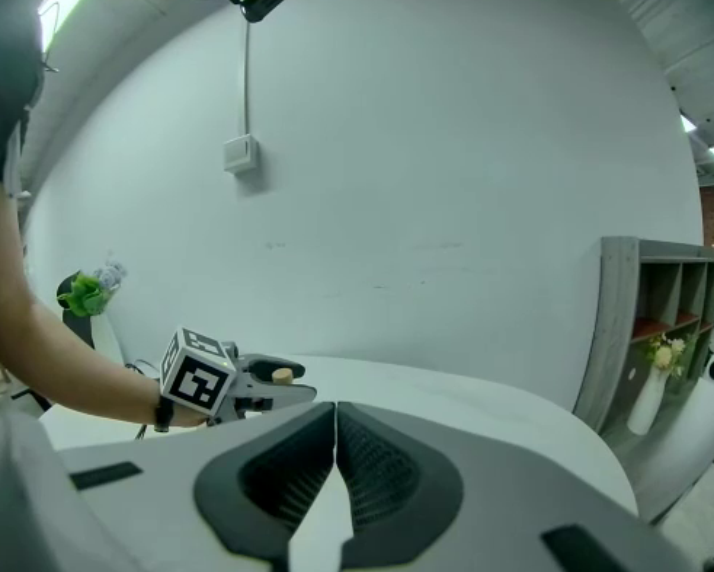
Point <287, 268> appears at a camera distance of 562mm.
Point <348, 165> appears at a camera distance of 510mm.
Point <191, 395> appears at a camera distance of 181mm.
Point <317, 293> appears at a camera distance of 562mm.
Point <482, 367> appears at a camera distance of 538mm.
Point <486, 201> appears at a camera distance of 484mm.
